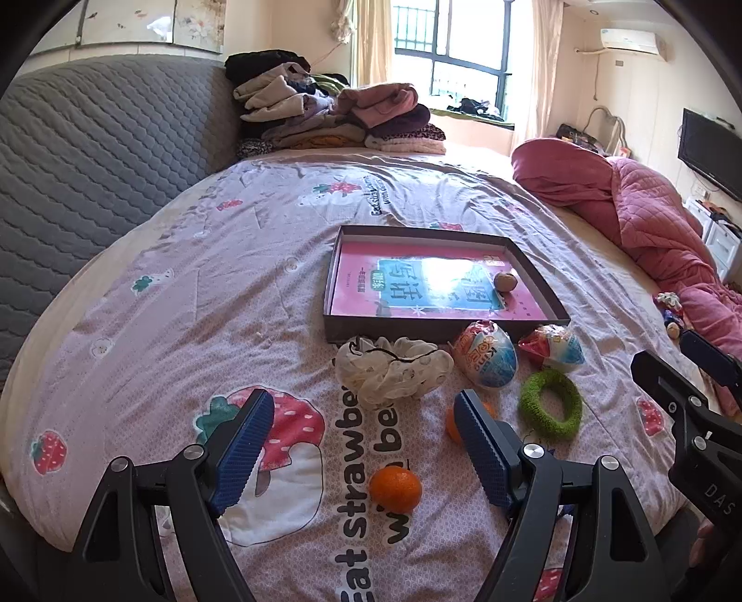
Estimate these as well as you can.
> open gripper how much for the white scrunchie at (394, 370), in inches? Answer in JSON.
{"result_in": 3.6}
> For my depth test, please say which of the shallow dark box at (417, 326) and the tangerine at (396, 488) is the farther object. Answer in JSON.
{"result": "shallow dark box"}
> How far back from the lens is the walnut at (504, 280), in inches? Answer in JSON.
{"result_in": 14.3}
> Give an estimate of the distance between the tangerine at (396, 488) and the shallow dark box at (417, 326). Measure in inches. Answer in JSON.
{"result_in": 6.5}
